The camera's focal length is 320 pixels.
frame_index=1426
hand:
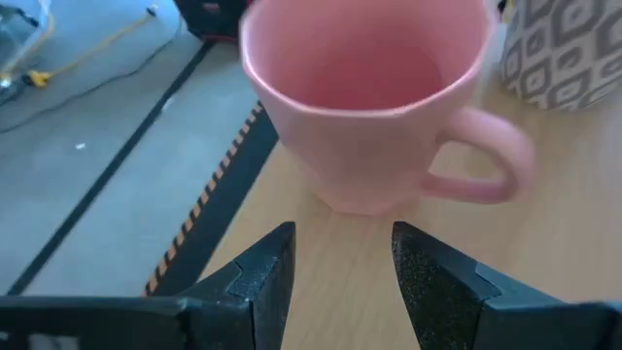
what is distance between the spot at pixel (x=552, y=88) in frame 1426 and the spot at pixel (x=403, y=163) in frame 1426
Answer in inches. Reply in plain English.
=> The actual distance between the spot at pixel (x=552, y=88) in frame 1426 and the spot at pixel (x=403, y=163) in frame 1426 is close to 4.9 inches.
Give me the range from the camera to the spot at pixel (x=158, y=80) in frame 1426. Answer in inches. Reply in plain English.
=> In camera coordinates, the spot at pixel (x=158, y=80) in frame 1426 has a depth of 66.5 inches.
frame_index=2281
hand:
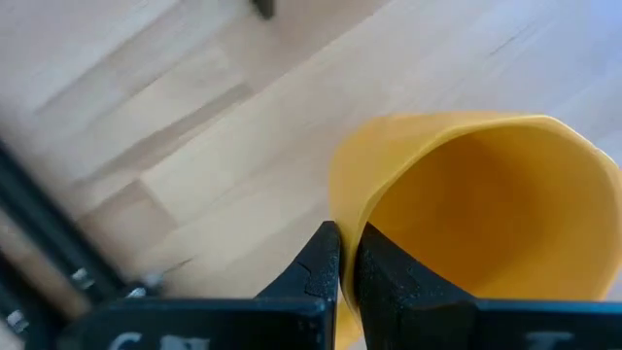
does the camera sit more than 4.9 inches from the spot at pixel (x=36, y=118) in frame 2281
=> Yes
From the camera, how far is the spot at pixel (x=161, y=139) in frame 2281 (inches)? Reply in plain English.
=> The spot at pixel (x=161, y=139) in frame 2281 has a depth from the camera of 9.0 inches.
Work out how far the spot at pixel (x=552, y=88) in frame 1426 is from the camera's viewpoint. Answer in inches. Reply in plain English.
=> Judging by eye, the spot at pixel (x=552, y=88) in frame 1426 is 7.0 inches from the camera.
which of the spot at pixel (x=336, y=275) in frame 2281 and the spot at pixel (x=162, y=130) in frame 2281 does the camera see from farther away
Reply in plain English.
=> Ranking the spot at pixel (x=336, y=275) in frame 2281 and the spot at pixel (x=162, y=130) in frame 2281 by depth, the farther comes out as the spot at pixel (x=162, y=130) in frame 2281.
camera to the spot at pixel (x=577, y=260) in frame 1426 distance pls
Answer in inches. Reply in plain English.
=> The depth of the spot at pixel (x=577, y=260) in frame 1426 is 6.0 inches.
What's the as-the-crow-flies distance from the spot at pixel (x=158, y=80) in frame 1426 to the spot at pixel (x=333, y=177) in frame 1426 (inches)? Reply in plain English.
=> A straight line from the spot at pixel (x=158, y=80) in frame 1426 to the spot at pixel (x=333, y=177) in frame 1426 would be 72.7 inches long.
